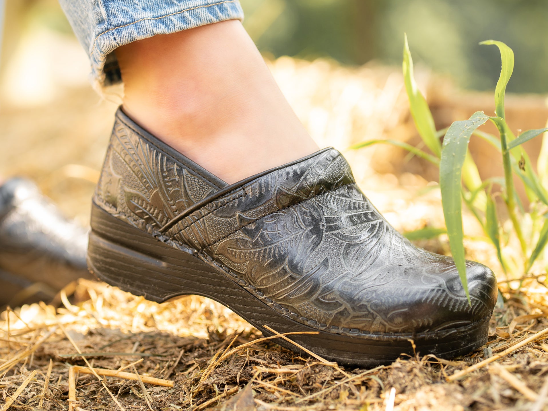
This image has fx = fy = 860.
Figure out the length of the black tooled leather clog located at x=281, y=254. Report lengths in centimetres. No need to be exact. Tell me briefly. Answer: It's 26 cm long.
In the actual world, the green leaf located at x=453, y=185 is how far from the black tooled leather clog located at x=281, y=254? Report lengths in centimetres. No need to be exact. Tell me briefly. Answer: ~11 cm
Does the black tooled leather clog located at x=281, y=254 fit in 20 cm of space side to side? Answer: yes
